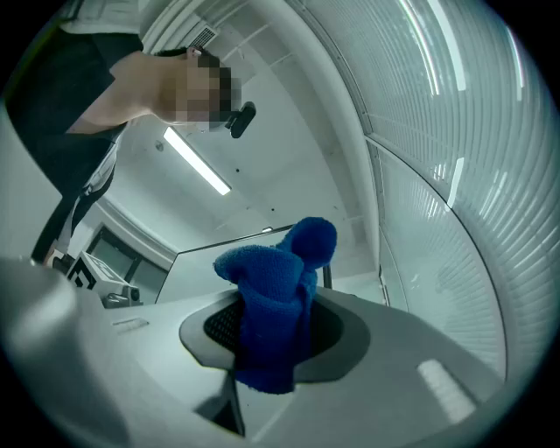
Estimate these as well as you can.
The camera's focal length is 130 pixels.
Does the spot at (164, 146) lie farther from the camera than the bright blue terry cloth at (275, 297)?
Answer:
yes
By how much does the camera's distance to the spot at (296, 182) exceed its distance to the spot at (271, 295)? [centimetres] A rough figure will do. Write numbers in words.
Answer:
two hundred twenty-three centimetres
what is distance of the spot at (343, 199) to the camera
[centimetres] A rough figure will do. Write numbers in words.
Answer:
two hundred forty-two centimetres
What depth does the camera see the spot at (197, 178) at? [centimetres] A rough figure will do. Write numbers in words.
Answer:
two hundred twenty-four centimetres
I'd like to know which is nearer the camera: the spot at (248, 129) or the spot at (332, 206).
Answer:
the spot at (248, 129)
